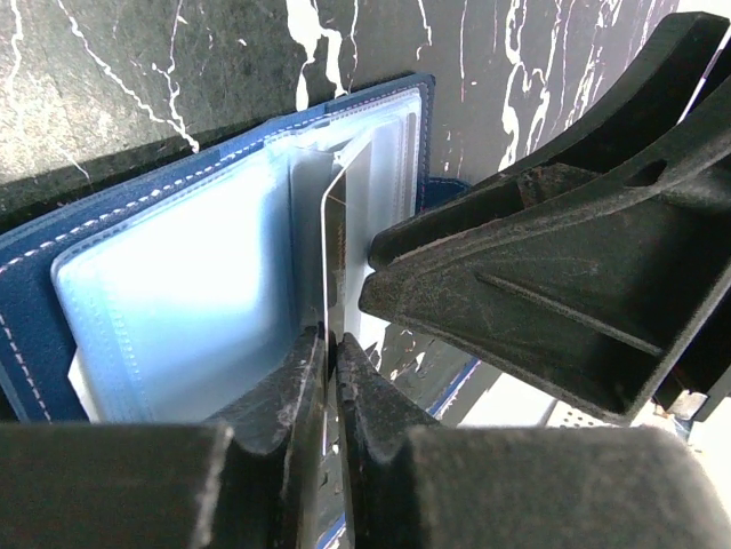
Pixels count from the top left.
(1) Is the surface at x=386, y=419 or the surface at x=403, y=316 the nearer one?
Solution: the surface at x=386, y=419
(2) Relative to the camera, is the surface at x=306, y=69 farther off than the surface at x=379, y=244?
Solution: no
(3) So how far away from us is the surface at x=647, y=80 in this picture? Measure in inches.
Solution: 5.8 in
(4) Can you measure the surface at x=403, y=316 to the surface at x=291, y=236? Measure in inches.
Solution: 1.6 in
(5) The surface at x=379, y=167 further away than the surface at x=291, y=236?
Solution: yes
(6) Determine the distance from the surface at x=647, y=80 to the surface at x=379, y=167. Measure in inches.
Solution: 3.2 in
